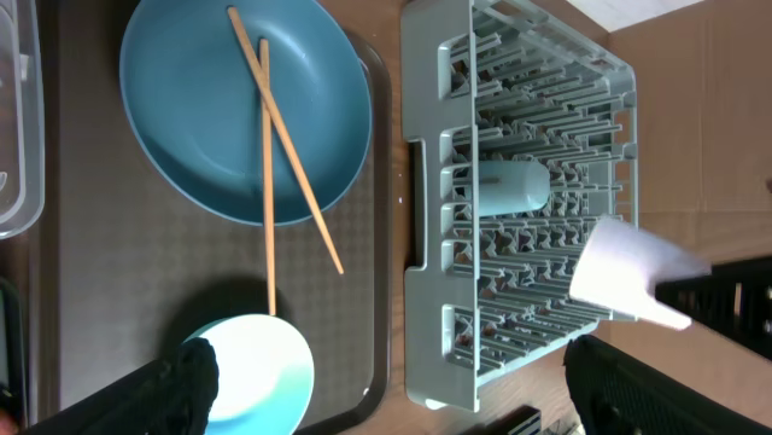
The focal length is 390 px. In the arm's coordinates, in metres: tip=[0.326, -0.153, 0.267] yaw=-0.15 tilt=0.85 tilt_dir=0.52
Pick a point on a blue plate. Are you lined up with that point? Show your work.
Blue plate: at (188, 88)
Spot straight below the gripper: (150, 266)
Gap right in the image ≈ 0.021 m
Gap up in the image ≈ 0.142 m
Image right, in the arm's axes = (cos(yaw), sin(yaw)) = (cos(-0.15), sin(-0.15)) = (0.989, -0.149)
Image up, in the arm's axes = (-sin(yaw), cos(yaw)) = (0.149, 0.989)
Move = gap right · image right + gap up · image up = 0.021 · (0.989, -0.149) + 0.142 · (0.149, 0.989) = (0.042, 0.137) m
Goal = tip + move = (0.326, -0.153) + (0.042, 0.137) = (0.368, -0.016) m
Distance to move = √(0.042² + 0.137²) = 0.143 m
Lined up (within 0.02 m)? 0.143 ≥ 0.02, so no
